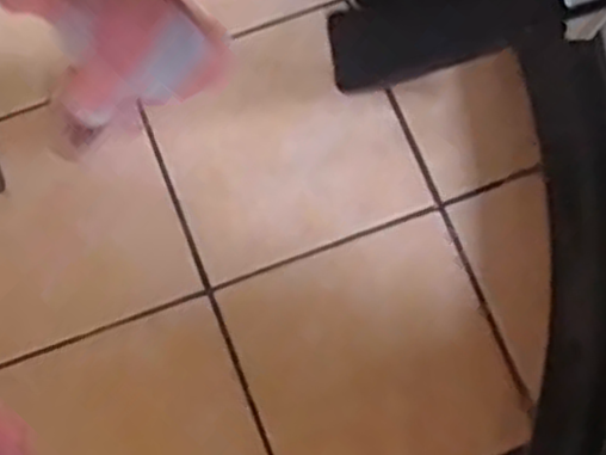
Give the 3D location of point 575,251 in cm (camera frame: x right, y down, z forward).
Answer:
(15.2, 1.4, 54.0)

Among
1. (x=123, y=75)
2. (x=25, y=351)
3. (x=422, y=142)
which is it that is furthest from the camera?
(x=422, y=142)

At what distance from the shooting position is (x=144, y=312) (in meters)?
0.535

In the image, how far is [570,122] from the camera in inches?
21.41

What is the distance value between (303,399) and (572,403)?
0.146m

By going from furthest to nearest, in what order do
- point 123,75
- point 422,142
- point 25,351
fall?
point 422,142
point 25,351
point 123,75

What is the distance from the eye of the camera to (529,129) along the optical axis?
584 millimetres

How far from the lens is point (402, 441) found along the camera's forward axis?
21.21 inches

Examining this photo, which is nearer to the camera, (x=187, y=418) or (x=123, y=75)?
(x=123, y=75)

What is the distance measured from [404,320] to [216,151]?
0.152 metres

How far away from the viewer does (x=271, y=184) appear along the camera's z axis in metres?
0.563

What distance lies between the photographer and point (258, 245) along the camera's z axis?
0.551 metres

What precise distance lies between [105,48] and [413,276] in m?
0.238

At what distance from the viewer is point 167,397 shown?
0.527 m

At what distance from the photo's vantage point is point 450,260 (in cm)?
55.7

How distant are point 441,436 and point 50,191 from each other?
273 millimetres

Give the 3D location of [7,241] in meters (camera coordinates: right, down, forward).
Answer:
(-0.178, 0.009, 0.539)

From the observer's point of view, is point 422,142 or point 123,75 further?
point 422,142

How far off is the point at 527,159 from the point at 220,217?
19.2 centimetres

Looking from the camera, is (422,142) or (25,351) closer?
(25,351)

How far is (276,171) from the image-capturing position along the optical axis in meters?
0.565

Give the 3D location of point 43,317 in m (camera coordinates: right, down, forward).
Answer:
(-0.153, 0.053, 0.529)

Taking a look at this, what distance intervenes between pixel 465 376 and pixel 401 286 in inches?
2.51
